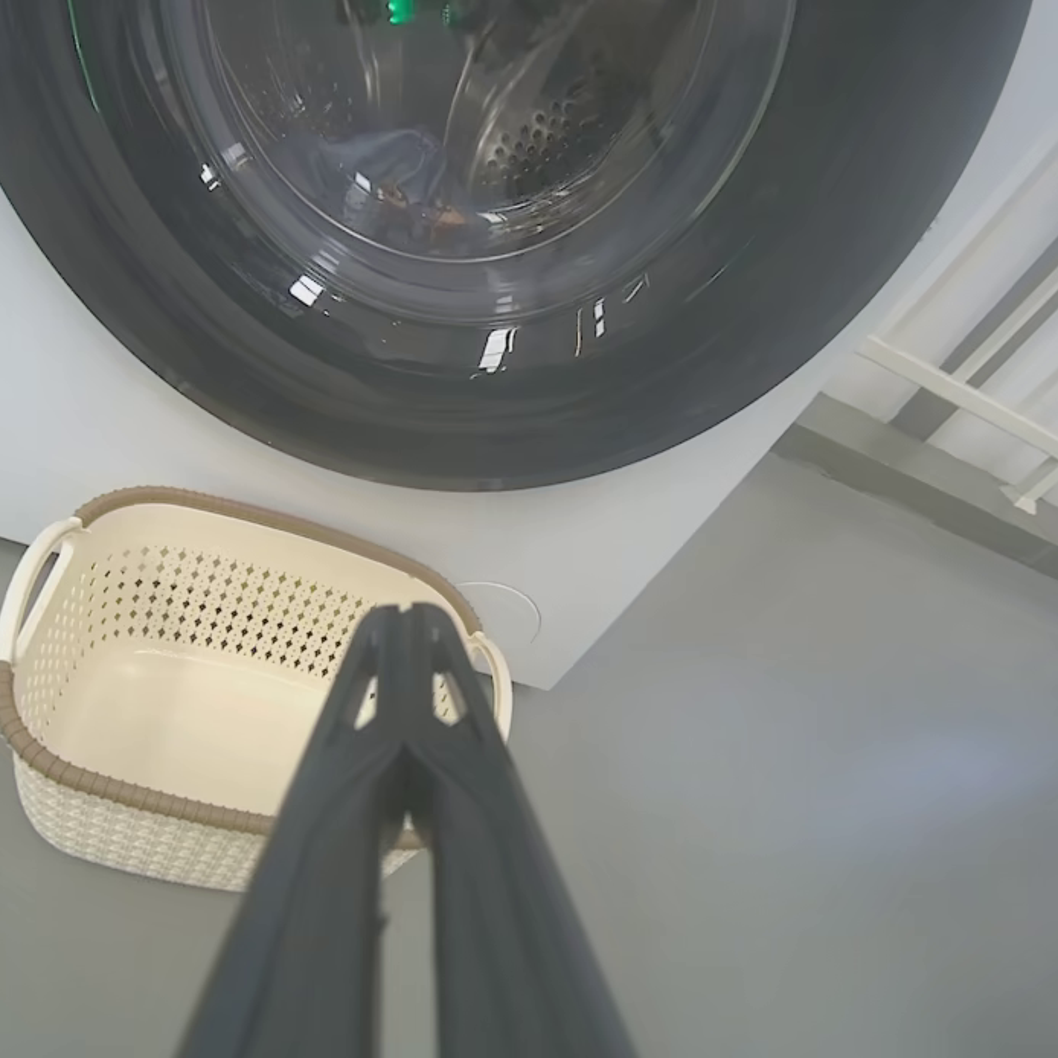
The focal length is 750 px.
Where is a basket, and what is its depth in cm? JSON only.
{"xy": [169, 679], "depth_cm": 54.4}
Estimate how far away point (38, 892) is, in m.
0.413
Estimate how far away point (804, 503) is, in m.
1.260
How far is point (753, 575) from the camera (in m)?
1.004
